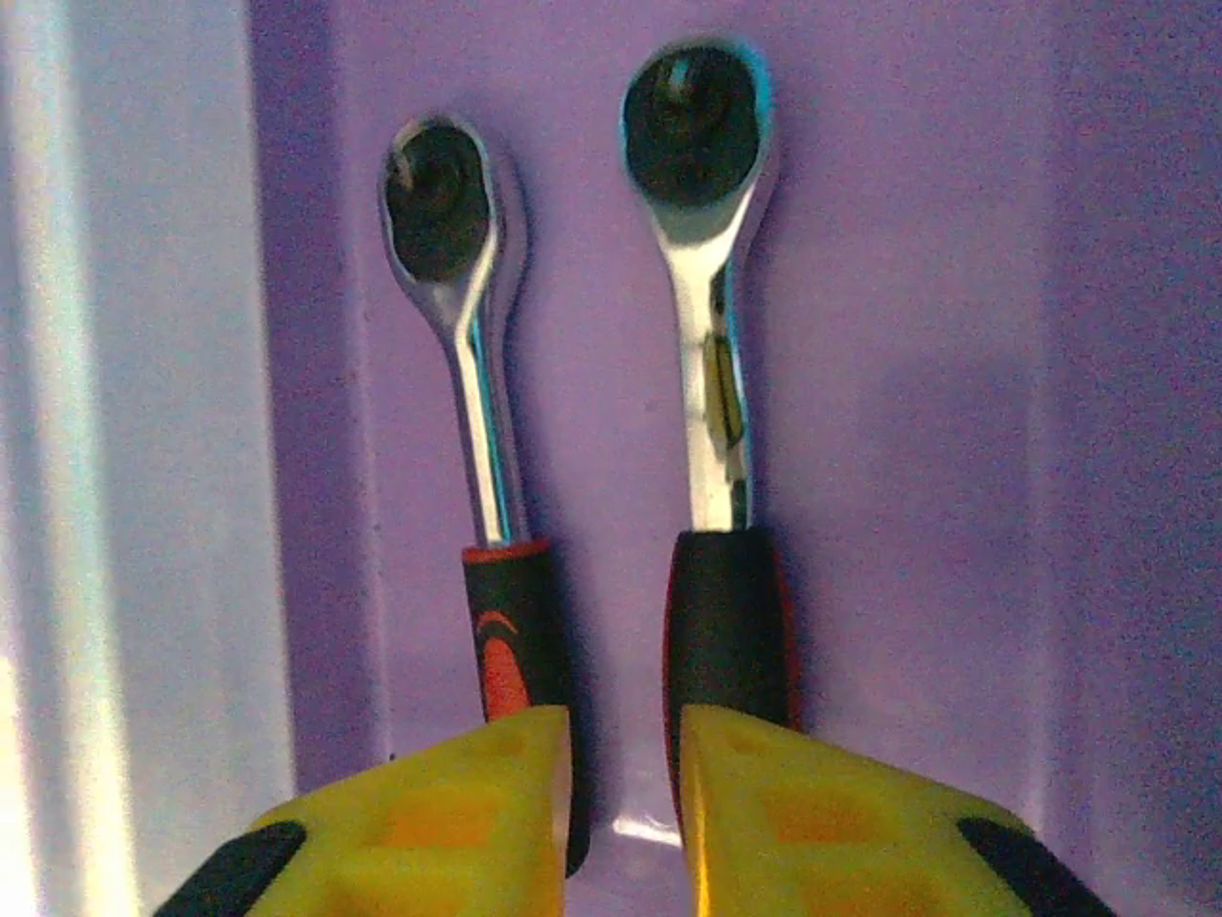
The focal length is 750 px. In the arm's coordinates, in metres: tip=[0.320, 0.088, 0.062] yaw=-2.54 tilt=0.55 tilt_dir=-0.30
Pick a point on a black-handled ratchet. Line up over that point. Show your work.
Black-handled ratchet: at (711, 383)
Spot straight below the gripper: (699, 663)
Offset right in the image ≈ 0.001 m
Offset up in the image ≈ 0.048 m
Image right, in the arm's axes = (cos(yaw), sin(yaw)) = (cos(-2.54), sin(-2.54)) = (-0.824, -0.566)
Image up, in the arm's axes = (-sin(yaw), cos(yaw)) = (0.566, -0.824)
Move = offset right × image right + offset up × image up = 0.001 × (-0.824, -0.566) + 0.048 × (0.566, -0.824) = (0.026, -0.040) m
New position = tip + move = (0.320, 0.088) + (0.026, -0.040) = (0.346, 0.048) m
Length of the move = √(0.026² + (-0.040)²) = 0.048 m
Lined up already (within 0.02 m)? 0.048 ≥ 0.02, so no
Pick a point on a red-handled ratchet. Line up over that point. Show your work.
Red-handled ratchet: at (478, 440)
Spot straight below the gripper: (699, 663)
Offset right in the image ≈ -0.045 m
Offset up in the image ≈ 0.038 m
Image right, in the arm's axes = (cos(yaw), sin(yaw)) = (cos(-2.54), sin(-2.54)) = (-0.824, -0.566)
Image up, in the arm's axes = (-sin(yaw), cos(yaw)) = (0.566, -0.824)
Move = offset right × image right + offset up × image up = -0.045 × (-0.824, -0.566) + 0.038 × (0.566, -0.824) = (0.059, -0.006) m
New position = tip + move = (0.320, 0.088) + (0.059, -0.006) = (0.379, 0.082) m
Length of the move = √(0.059² + (-0.006)²) = 0.059 m
Lined up already (within 0.02 m)? 0.059 ≥ 0.02, so no
